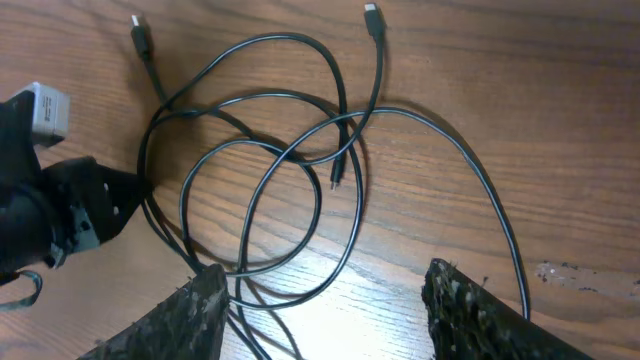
Between the surface at (x=141, y=229) and the surface at (x=283, y=304), the one that lies farther from the camera is the surface at (x=141, y=229).
Of the two, the surface at (x=141, y=57) and the surface at (x=518, y=36), the farther is the surface at (x=141, y=57).
Checking the surface at (x=80, y=87) against the surface at (x=291, y=16), the one with less depth is the surface at (x=291, y=16).
Measured from the camera, the surface at (x=126, y=195) is 28.8 centimetres away.
Taking depth into account, the surface at (x=80, y=87) and the surface at (x=141, y=57) are 9.4 centimetres apart.
